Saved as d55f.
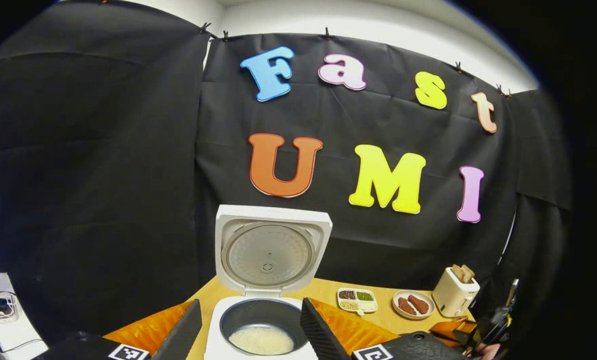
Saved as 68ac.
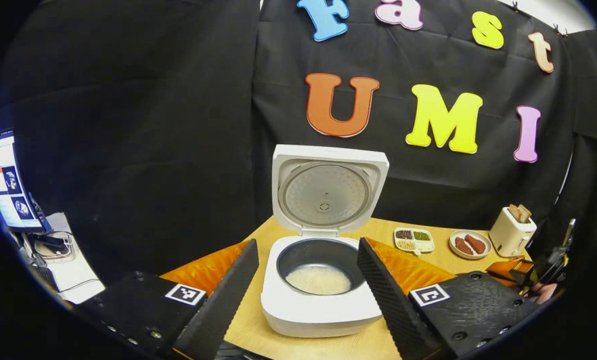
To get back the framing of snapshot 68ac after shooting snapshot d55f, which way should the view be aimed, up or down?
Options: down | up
down

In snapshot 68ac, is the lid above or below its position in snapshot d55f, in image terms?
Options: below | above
above

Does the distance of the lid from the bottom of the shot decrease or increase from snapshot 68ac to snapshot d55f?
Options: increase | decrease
decrease

